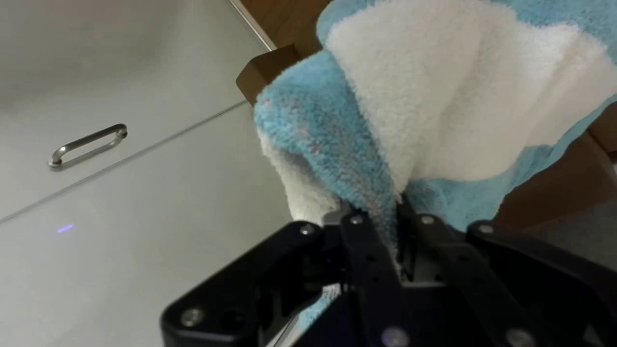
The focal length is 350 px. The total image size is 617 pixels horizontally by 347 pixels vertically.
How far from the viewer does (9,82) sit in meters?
1.045

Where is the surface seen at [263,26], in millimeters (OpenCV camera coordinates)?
(-228, -707, 1692)

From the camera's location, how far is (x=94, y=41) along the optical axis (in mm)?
1251

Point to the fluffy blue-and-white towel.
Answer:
(424, 106)

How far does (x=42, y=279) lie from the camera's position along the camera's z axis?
0.905 metres

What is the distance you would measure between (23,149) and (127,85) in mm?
394

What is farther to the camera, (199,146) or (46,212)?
(199,146)

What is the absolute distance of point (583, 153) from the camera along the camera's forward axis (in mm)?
703

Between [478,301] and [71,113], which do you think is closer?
[478,301]

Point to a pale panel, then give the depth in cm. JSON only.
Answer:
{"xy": [159, 62], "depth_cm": 136.9}

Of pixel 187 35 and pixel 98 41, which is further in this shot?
pixel 187 35

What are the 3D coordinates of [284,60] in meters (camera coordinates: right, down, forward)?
(-0.086, -0.370, 1.153)

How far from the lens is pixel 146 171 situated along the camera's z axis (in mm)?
1169

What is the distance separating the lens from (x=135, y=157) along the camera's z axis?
116.7cm

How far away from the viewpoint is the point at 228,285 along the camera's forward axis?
9.4 cm

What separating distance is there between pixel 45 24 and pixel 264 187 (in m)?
0.914

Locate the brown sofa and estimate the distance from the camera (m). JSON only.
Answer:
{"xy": [559, 193], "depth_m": 0.710}

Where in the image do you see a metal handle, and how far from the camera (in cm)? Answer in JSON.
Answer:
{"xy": [89, 140], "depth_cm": 103.7}

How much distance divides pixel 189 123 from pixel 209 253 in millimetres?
498

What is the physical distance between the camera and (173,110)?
1.324m

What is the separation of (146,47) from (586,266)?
153.6cm
